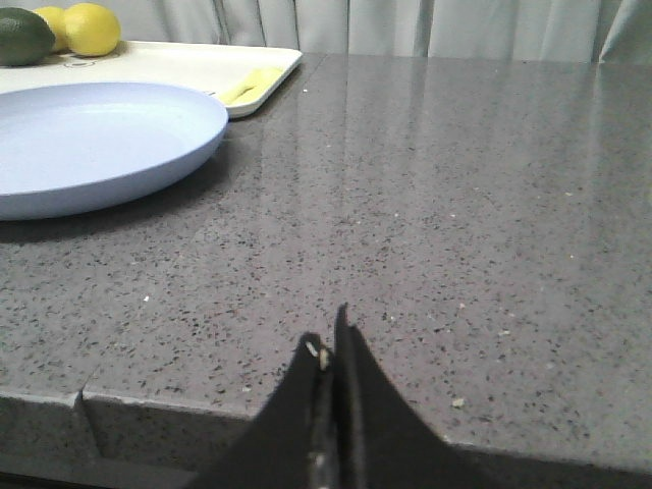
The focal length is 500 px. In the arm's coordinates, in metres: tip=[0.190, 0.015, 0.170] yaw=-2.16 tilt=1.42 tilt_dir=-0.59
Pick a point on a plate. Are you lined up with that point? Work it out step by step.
Plate: at (87, 147)
Spot straight below the gripper: below the picture
Offset right in the picture ≈ -0.188 m
Offset up in the picture ≈ 0.288 m
Picture right, in the arm's axes = (cos(yaw), sin(yaw)) = (cos(-2.16), sin(-2.16)) = (-0.556, -0.831)
Picture up, in the arm's axes = (-sin(yaw), cos(yaw)) = (0.831, -0.556)
Move = offset right * picture right + offset up * picture up = -0.188 * (-0.556, -0.831) + 0.288 * (0.831, -0.556) = (0.344, -0.004) m
Goal = tip + move = (0.190, 0.015) + (0.344, -0.004) = (0.534, 0.011) m
Length of the move = sqrt(0.344^2 + (-0.004)^2) = 0.344 m
Lined up (within 0.02 m)? 0.344 >= 0.02, so no
